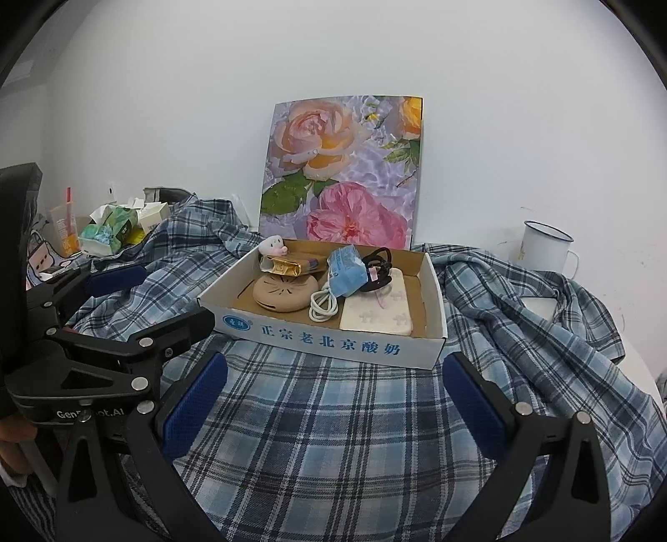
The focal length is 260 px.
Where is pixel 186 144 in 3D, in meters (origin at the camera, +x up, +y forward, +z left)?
(0.375, 0.560, 0.409)

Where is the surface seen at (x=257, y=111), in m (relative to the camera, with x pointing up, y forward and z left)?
(0.385, 0.481, 0.175)

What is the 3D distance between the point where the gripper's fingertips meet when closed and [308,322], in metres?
0.148

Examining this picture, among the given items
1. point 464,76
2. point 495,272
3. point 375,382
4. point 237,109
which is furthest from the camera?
point 237,109

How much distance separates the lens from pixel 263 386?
0.197 m

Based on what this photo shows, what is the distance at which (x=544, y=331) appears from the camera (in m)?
0.203

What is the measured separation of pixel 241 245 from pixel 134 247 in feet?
0.790

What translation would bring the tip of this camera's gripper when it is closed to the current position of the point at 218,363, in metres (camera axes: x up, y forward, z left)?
(0.000, -0.032, 0.050)

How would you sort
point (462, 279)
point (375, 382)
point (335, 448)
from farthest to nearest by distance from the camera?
1. point (462, 279)
2. point (375, 382)
3. point (335, 448)

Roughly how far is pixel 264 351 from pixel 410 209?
313mm

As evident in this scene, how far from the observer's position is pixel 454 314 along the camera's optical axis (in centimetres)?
26.4

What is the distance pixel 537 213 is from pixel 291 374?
563 mm

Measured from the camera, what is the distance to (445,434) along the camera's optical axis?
15.0 cm

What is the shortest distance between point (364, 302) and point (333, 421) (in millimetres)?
143

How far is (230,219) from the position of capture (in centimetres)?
49.5

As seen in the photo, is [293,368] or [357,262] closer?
[293,368]

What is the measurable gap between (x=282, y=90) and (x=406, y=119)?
0.286 meters

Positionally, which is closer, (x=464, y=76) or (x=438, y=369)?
(x=438, y=369)

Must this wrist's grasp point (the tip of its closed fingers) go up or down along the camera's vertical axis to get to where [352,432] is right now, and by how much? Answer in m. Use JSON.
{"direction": "down", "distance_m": 0.075}

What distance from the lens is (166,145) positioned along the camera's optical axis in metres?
0.578

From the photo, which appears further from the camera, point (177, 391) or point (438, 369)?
point (438, 369)

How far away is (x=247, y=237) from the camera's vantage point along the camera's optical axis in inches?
17.32

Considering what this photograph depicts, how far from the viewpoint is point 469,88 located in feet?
1.142

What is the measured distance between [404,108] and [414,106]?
0.020 m

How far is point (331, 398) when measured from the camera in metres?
0.190

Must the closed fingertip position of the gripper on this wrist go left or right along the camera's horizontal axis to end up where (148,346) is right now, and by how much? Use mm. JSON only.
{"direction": "left", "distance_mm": 82}

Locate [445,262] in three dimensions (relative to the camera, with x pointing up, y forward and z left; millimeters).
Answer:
(22, 333, -156)
